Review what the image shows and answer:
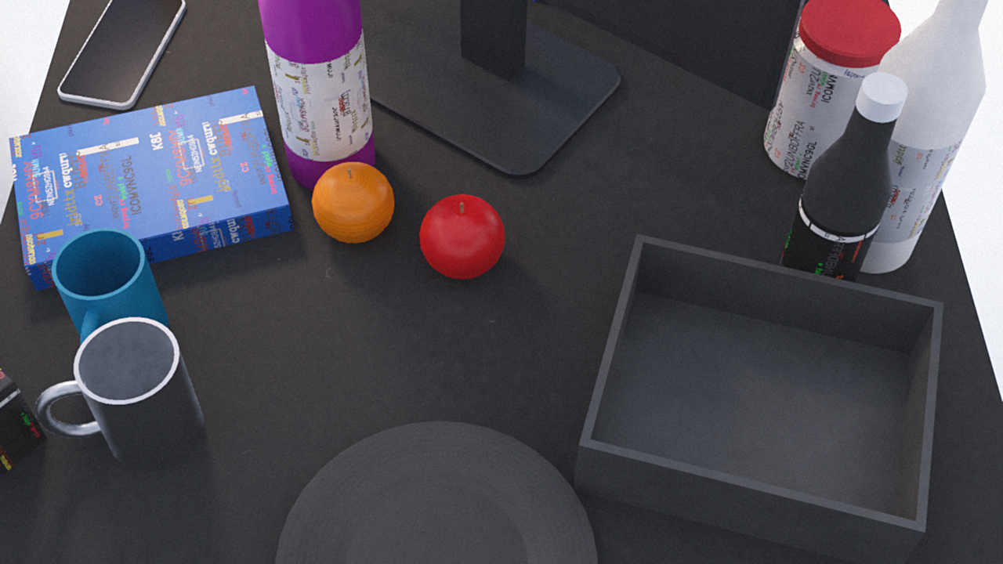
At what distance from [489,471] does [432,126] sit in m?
0.345

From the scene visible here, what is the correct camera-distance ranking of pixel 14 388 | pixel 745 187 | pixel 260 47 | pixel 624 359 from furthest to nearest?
pixel 260 47 → pixel 745 187 → pixel 624 359 → pixel 14 388

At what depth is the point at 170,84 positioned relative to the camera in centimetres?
113.1

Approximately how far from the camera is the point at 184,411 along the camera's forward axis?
34.18 inches

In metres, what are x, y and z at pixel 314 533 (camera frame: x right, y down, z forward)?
(-0.130, 0.175, 0.856)

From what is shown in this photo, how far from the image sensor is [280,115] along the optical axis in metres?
1.008

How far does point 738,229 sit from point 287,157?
38.9 centimetres

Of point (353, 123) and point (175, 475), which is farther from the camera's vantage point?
point (353, 123)

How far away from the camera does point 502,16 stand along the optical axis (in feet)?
3.505

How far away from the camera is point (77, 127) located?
3.456ft

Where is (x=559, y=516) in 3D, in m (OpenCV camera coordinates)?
(0.041, 0.165, 0.865)

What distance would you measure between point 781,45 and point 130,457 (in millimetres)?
555

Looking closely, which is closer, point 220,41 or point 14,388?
point 14,388

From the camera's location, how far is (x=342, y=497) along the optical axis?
0.873 meters

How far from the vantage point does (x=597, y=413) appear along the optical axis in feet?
2.819

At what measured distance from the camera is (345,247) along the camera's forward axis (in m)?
1.021

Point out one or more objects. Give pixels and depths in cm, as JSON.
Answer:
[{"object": "bottle", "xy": [848, 187], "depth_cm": 86.2}, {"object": "mug", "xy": [128, 374], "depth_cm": 90.4}]

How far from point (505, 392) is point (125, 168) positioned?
0.374 metres
